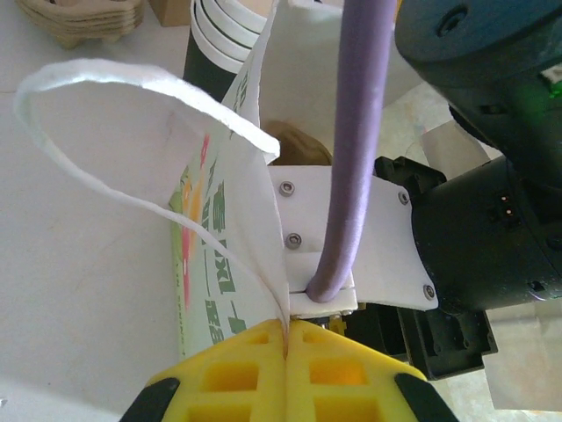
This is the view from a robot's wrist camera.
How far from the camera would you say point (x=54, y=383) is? 10.3 in
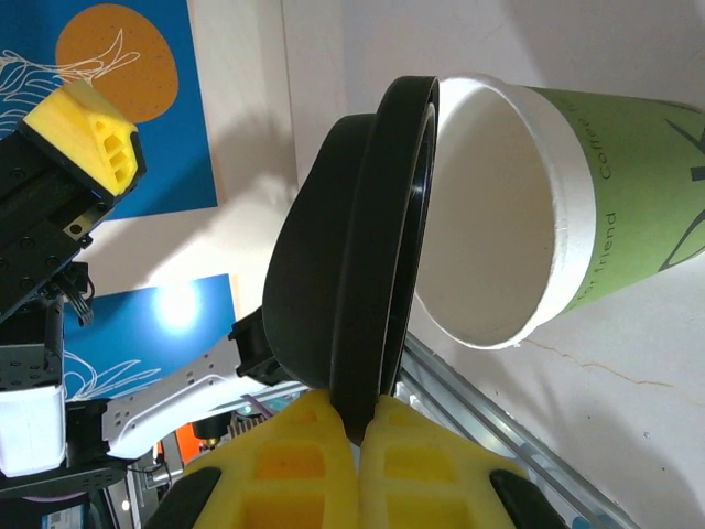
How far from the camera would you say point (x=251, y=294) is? 32.2 in
